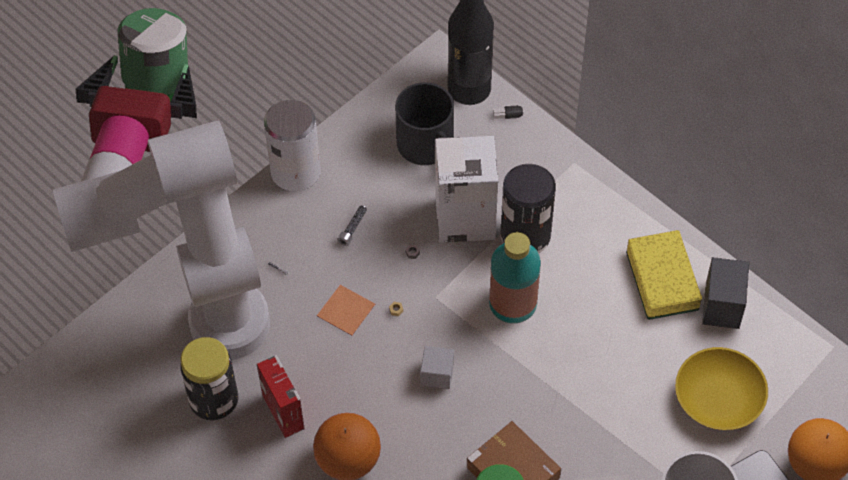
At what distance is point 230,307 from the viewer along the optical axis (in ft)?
7.091

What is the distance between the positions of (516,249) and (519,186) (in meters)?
0.107

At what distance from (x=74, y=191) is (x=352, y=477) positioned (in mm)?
464

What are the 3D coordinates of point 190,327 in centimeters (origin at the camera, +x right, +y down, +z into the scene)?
(-28.9, 10.8, 222.0)

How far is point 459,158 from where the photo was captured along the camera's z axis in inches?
87.50

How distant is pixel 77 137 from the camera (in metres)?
3.229

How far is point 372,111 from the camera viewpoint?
243.2 cm

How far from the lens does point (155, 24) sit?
2.254 m

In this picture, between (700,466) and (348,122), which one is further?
(348,122)

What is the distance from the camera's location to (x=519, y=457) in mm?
2125

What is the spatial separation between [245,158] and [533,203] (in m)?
1.099

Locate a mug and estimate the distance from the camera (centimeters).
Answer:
(423, 121), 241.7 centimeters

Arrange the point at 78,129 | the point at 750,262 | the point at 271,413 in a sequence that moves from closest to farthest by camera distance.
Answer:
the point at 271,413 < the point at 750,262 < the point at 78,129

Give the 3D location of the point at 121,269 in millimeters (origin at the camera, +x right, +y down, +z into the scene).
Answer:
(-520, 51, 3080)

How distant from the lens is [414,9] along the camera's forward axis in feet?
11.089

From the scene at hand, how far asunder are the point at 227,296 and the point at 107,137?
23.8 cm

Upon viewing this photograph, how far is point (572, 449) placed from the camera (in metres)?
2.162

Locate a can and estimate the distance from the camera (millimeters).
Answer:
(292, 145), 2269 millimeters

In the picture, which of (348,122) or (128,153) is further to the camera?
(348,122)
